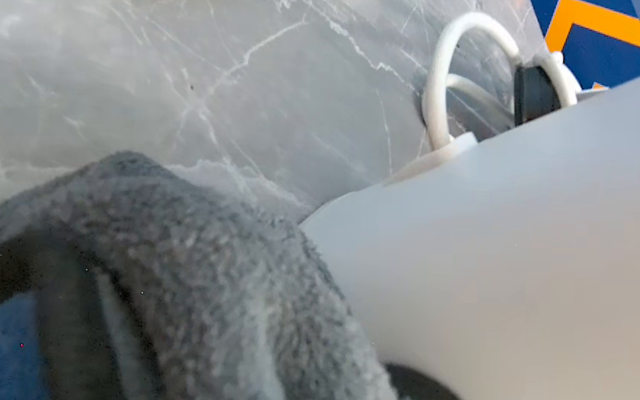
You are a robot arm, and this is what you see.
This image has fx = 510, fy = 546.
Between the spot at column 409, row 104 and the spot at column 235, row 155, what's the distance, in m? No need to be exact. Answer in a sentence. Taking depth into account, the spot at column 409, row 104 and the spot at column 235, row 155 are 0.11 meters apart.
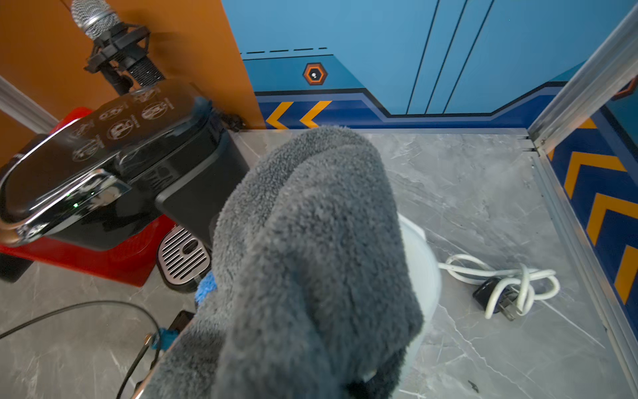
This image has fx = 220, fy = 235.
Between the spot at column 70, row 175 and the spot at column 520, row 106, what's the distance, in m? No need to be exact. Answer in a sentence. Taking depth into account, the spot at column 70, row 175 and the spot at column 520, row 106 are 0.67 meters apart.
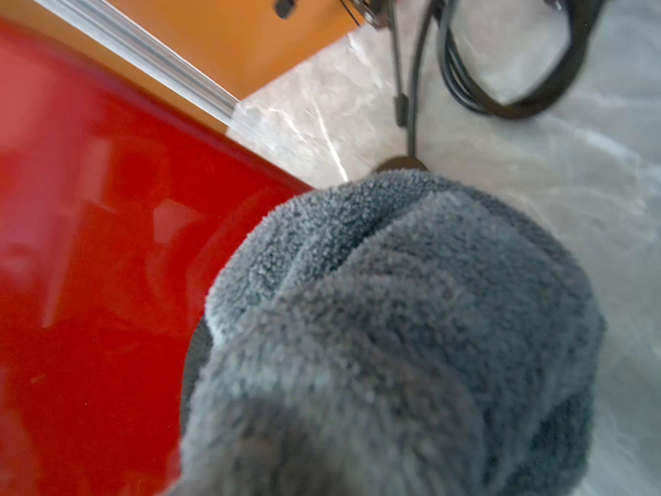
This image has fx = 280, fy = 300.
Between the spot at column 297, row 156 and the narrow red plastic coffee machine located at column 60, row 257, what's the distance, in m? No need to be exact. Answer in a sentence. Taking depth into account, the spot at column 297, row 156 and the narrow red plastic coffee machine located at column 60, row 257 are 0.26 meters apart.
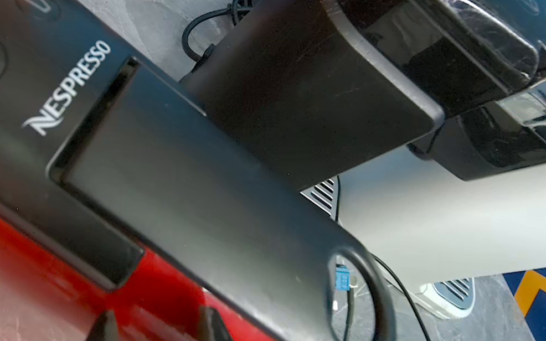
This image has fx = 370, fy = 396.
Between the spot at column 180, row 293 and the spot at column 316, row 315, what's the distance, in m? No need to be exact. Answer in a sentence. Taking depth into account, the spot at column 180, row 293 and the spot at column 316, row 315 are 0.03 meters apart.
